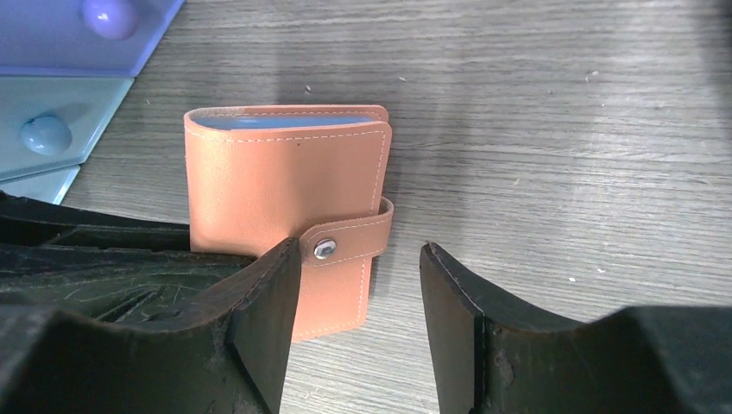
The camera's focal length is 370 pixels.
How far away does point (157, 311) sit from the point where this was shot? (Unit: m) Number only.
0.129
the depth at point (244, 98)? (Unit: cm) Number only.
18.4
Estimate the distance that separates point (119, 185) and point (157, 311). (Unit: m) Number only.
0.135
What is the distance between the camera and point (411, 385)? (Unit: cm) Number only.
20.8
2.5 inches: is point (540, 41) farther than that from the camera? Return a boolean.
true
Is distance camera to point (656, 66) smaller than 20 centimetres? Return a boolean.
true
